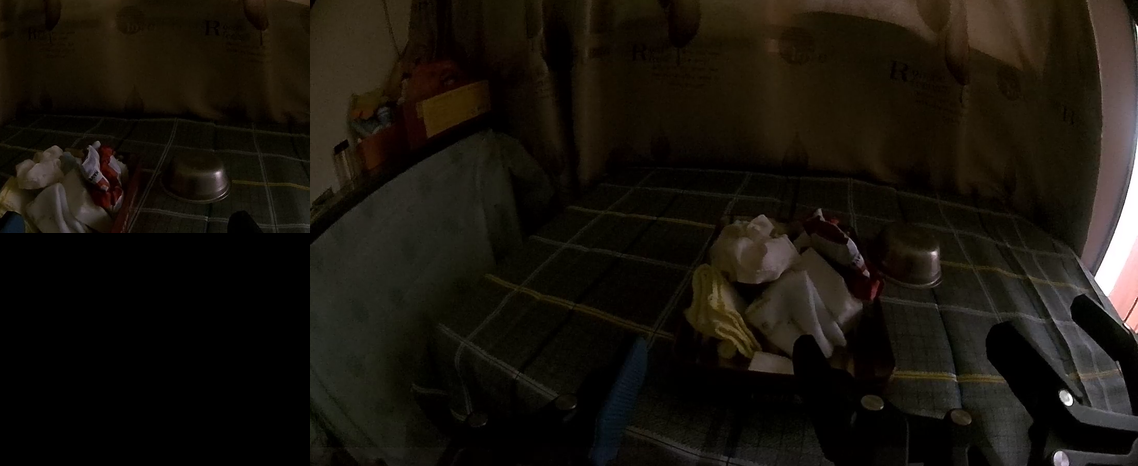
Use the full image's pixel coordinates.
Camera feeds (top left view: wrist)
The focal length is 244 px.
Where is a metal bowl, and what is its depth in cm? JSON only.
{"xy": [198, 182], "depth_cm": 37.6}
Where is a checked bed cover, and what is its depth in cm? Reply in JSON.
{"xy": [305, 222], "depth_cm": 29.2}
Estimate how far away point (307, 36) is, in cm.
45.8
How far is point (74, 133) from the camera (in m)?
0.618
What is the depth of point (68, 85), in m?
0.690
